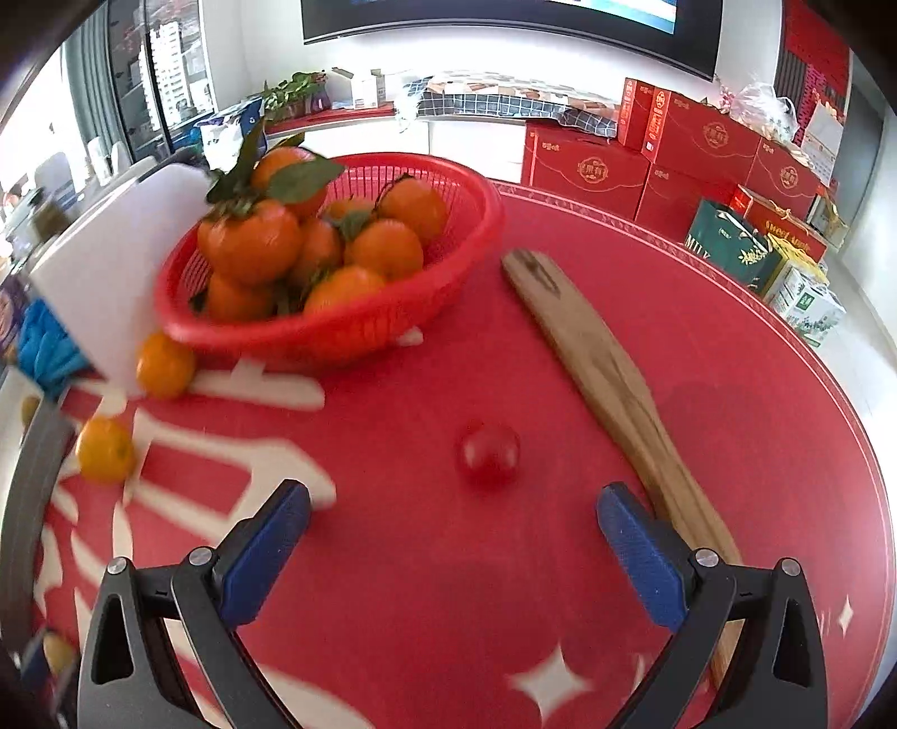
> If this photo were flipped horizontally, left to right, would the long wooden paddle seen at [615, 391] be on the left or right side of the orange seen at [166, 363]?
left
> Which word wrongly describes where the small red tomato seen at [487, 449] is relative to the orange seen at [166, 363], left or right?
left
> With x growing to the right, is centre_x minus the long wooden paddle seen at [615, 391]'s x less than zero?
yes
